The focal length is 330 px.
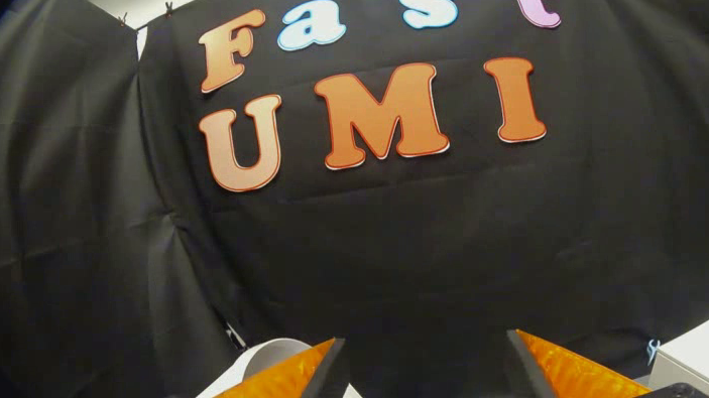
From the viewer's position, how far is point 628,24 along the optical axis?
82.9 cm

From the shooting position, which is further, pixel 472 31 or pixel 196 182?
pixel 196 182

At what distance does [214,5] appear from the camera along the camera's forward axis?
1.12m

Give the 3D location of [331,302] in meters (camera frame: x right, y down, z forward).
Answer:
(-0.088, 0.392, 1.052)

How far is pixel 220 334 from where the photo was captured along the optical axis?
1005 millimetres

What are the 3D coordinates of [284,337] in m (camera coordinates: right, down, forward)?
(-0.283, 0.578, 1.118)

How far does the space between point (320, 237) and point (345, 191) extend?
0.18 meters

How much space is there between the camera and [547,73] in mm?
927

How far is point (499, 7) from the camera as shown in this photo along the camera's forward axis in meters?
0.95

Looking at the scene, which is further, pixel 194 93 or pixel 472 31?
pixel 194 93

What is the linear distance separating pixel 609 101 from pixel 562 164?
0.37 metres

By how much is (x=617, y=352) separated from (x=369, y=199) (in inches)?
47.06

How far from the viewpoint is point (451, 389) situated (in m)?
1.00

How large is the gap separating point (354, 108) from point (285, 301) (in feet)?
2.54

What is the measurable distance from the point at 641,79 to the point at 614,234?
0.74m

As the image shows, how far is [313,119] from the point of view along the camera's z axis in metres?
1.03

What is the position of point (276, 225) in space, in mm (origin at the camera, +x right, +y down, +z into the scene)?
(-257, 95, 1062)

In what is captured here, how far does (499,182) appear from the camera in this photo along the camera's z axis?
0.94 meters

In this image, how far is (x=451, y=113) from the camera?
971 millimetres

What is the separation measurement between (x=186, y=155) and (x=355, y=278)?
80.5 centimetres
